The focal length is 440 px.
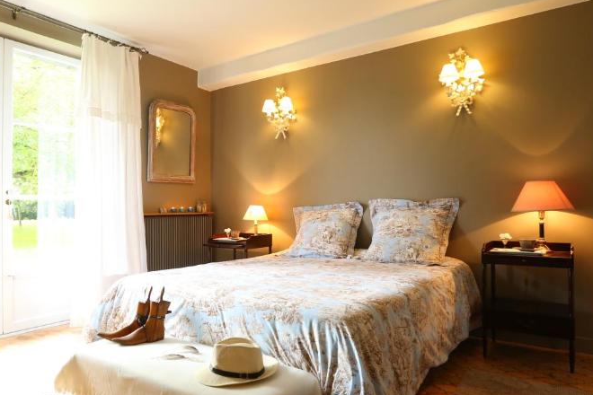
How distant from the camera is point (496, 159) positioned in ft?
12.0

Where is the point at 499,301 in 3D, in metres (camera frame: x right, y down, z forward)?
(1.48, 0.77, 3.42)

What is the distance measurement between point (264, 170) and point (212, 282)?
2515 millimetres

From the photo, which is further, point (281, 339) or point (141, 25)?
point (141, 25)

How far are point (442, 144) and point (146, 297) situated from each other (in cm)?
274

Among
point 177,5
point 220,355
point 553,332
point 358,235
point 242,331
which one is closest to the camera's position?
point 220,355

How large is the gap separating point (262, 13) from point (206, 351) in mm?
2881

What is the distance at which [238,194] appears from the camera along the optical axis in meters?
5.03

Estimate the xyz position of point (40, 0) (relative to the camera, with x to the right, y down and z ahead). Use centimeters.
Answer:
(-205, -158, 329)

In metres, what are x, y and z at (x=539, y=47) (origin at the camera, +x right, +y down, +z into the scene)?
(1.80, -1.13, 3.52)

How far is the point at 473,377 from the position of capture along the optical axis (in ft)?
9.19

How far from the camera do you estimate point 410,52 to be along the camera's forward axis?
405 cm

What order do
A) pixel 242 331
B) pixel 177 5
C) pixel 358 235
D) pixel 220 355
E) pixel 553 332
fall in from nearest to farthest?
pixel 220 355
pixel 242 331
pixel 553 332
pixel 177 5
pixel 358 235

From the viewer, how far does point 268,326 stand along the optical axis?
2001mm

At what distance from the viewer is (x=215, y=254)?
5065 millimetres

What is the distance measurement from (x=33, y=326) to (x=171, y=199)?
6.00 feet

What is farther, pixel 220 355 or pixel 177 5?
pixel 177 5

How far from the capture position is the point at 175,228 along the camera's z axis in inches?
184

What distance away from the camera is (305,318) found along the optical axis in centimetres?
193

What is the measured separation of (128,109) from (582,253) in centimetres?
392

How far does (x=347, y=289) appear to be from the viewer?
234 centimetres

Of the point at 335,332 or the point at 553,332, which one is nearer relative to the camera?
the point at 335,332

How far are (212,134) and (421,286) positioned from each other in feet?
11.3
